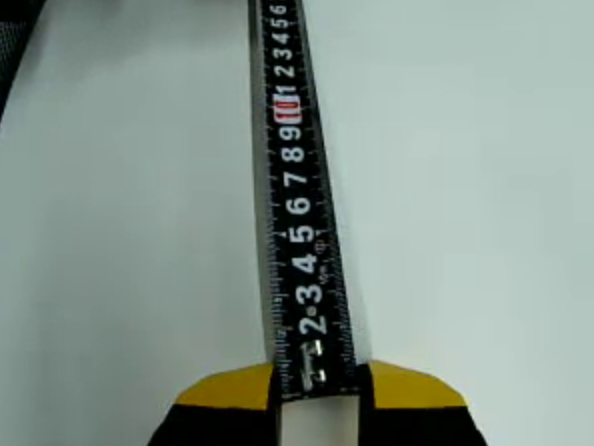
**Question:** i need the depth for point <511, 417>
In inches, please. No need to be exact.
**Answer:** approximately 5 in

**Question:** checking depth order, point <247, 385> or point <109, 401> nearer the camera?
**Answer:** point <247, 385>

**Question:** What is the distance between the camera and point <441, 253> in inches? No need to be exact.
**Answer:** approximately 6 in

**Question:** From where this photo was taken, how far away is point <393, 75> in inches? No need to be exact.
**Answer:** approximately 7 in

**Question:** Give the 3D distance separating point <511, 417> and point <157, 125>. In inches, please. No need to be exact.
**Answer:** approximately 7 in

